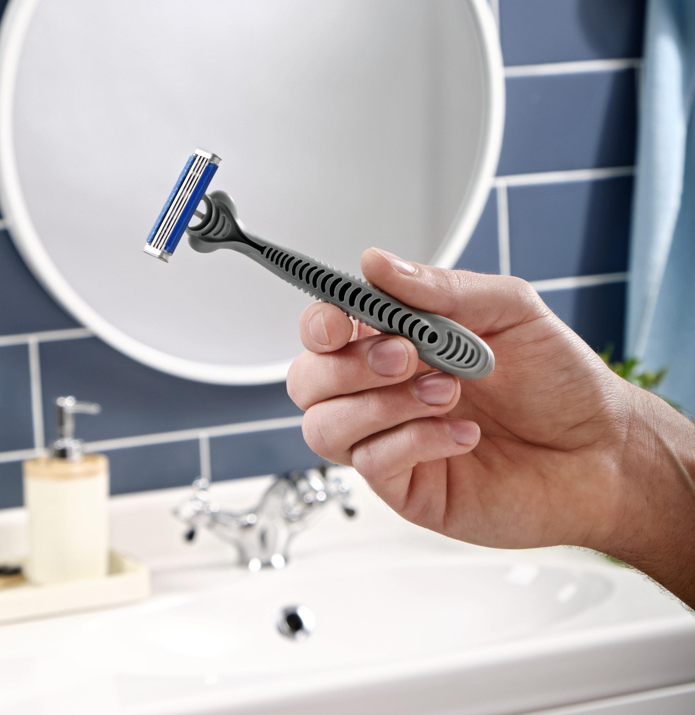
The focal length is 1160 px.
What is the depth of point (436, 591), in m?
1.07
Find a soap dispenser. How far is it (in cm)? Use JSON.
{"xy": [67, 505], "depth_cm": 98.2}
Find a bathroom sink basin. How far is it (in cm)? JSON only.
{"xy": [343, 619], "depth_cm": 103.6}
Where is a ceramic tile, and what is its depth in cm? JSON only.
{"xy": [146, 394], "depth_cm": 110.4}
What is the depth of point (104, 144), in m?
1.05
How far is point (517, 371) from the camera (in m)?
0.80
